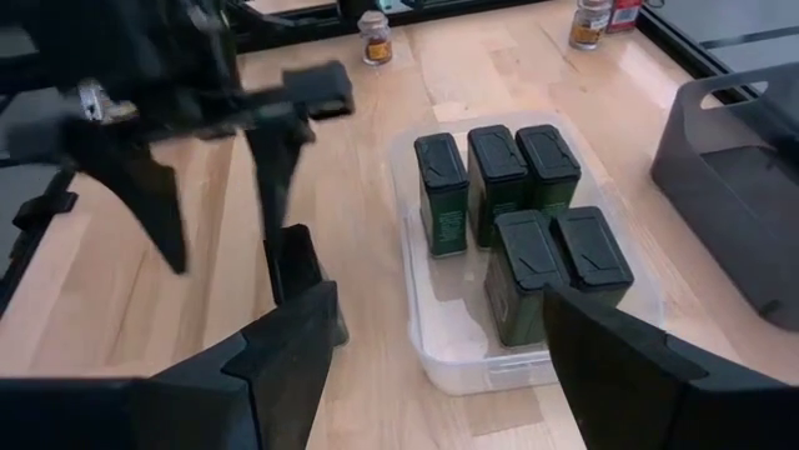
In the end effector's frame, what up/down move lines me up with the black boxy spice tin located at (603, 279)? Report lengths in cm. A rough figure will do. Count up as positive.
-5
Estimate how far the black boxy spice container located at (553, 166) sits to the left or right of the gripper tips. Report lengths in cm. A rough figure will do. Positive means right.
9
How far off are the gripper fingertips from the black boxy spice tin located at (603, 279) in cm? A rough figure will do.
15
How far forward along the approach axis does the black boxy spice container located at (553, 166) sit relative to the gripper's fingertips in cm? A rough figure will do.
18
